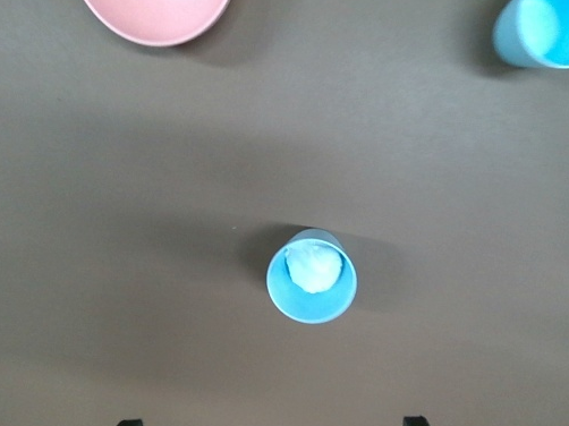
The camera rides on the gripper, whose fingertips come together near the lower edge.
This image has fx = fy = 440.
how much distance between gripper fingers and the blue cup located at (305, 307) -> 24.5 centimeters
